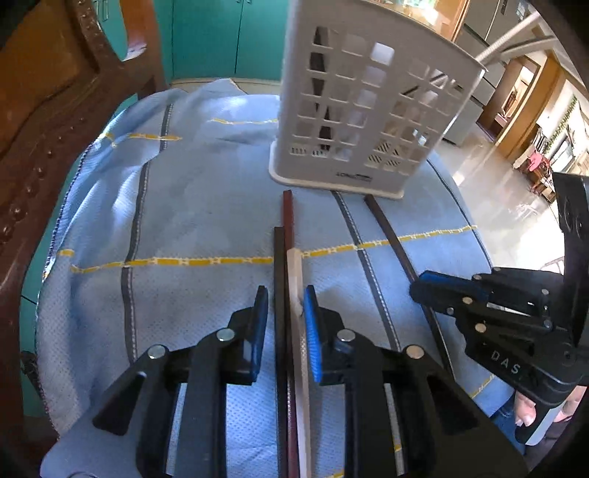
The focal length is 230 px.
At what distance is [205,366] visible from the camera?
61 mm

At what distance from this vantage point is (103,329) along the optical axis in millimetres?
95

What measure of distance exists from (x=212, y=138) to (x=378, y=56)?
0.159m

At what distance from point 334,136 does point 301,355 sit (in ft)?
0.473

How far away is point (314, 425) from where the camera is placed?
0.309 ft

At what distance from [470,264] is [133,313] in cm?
28.5

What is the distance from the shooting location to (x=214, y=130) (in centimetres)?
19.7

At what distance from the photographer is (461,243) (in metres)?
0.183

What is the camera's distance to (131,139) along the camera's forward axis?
174mm

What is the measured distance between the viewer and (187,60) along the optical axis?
1005 mm

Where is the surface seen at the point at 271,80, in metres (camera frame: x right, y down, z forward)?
(-0.088, -1.032, 1.234)

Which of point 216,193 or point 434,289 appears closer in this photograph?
point 434,289

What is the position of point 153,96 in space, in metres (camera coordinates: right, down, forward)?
(-0.147, -0.158, 0.186)

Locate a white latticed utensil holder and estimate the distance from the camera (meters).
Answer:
(368, 107), 0.124 meters

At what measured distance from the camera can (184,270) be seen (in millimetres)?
128

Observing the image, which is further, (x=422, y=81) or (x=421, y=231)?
(x=421, y=231)

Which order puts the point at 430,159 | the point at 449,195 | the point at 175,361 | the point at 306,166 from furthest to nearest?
the point at 430,159 → the point at 449,195 → the point at 306,166 → the point at 175,361

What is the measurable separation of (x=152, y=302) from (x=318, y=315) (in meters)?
0.095
